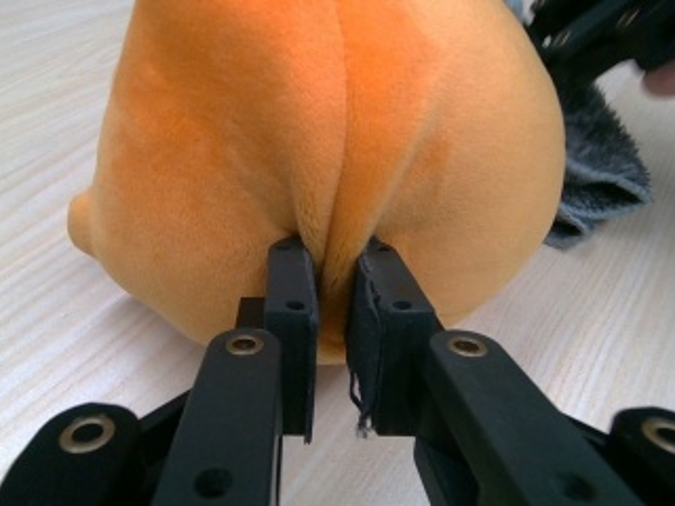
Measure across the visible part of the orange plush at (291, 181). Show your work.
Real size ≈ 12.5 cm
Edges: (93, 181), (560, 181)
Apparent size = 560 - 93 = 467 px
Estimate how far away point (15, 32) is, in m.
0.29
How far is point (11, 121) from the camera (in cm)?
23.2
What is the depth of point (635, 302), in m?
0.18
